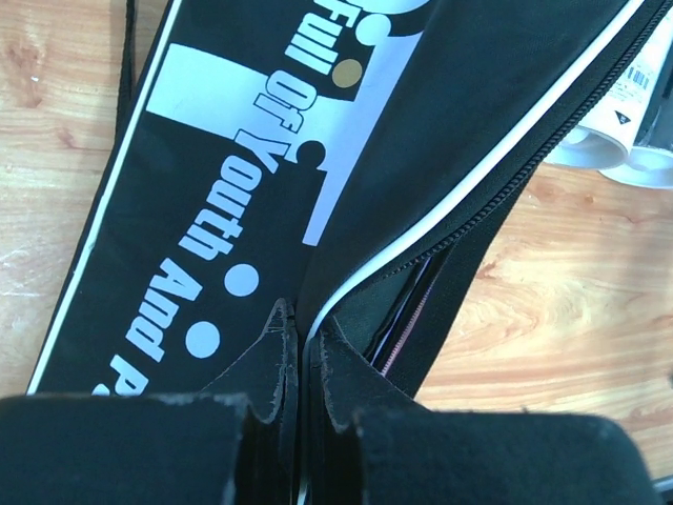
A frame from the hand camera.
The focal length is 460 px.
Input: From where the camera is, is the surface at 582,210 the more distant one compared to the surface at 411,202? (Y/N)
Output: Y
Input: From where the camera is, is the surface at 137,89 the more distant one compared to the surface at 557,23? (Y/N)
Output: Y
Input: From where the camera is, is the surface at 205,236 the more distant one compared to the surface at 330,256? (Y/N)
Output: Y
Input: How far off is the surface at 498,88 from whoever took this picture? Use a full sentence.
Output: The depth at the surface at 498,88 is 11.7 centimetres.
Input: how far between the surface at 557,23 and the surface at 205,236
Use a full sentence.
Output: The surface at 557,23 and the surface at 205,236 sit about 13.6 centimetres from each other.
